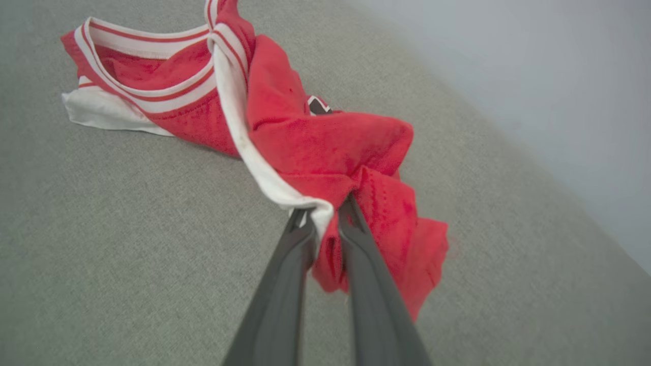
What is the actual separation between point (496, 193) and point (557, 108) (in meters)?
0.264

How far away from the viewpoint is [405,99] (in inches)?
10.98

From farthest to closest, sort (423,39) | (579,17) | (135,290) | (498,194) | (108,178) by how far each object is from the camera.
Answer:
(423,39) → (579,17) → (498,194) → (108,178) → (135,290)

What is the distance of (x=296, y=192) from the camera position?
0.096 meters

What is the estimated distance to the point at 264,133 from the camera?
0.330 feet

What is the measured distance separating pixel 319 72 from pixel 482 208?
215mm

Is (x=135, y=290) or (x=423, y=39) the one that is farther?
(x=423, y=39)

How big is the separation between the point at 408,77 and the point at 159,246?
0.307 meters

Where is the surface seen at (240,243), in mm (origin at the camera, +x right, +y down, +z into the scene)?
(-63, 47, 185)

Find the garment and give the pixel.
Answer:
(326, 143)

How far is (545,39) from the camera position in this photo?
1.115ft

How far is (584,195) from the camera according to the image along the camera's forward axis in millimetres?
417

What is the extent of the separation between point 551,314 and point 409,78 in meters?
0.277

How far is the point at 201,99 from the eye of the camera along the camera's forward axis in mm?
187

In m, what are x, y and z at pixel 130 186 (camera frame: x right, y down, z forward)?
(-0.151, 0.005, 0.190)

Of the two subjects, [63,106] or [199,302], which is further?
[63,106]

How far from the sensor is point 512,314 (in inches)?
7.95

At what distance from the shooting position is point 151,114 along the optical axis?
19.1cm
